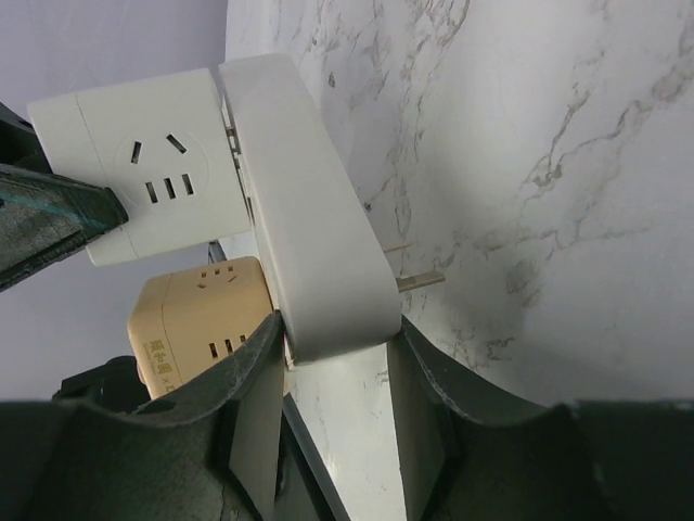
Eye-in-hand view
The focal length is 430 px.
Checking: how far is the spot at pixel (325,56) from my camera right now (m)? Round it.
I'd estimate 0.24 metres.
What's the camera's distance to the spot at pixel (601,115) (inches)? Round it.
It's about 4 inches away.
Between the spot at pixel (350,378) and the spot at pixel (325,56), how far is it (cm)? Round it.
Around 18 centimetres, point to point.
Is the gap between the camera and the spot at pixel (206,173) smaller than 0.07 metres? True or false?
false
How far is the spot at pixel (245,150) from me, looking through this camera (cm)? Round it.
Approximately 14 centimetres.
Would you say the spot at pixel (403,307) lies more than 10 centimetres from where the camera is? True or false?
true
